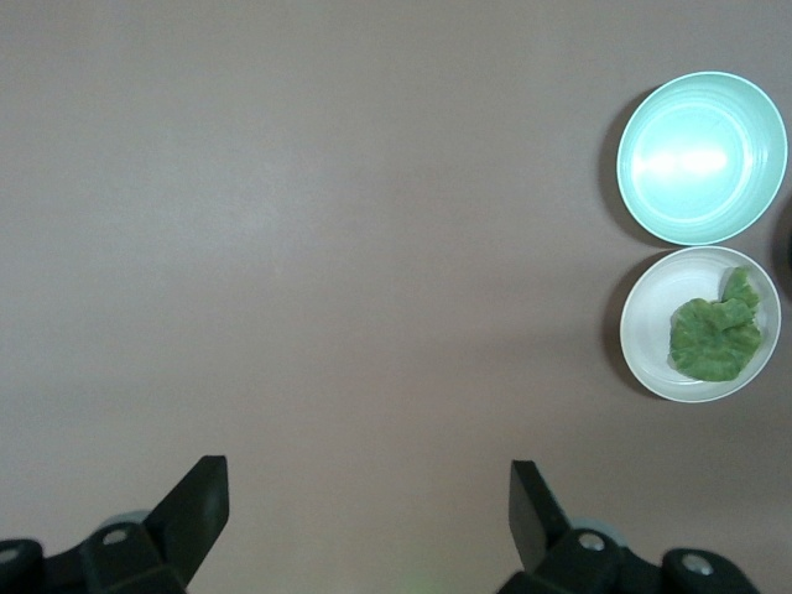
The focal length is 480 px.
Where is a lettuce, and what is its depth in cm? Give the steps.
Location: (713, 338)
Endpoints: (674, 367), (759, 303)
Span in the image = √((759 - 674)² + (367 - 303)²) = 106 px
True span ≈ 12.6 cm
Distance = focal length · true span / span in the image = 480 · 12.6 / 106 = 57.1 cm
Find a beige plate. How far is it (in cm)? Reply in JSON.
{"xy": [646, 326], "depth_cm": 61.1}
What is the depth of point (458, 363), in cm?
62.6
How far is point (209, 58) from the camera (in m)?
0.576
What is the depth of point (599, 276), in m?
0.608
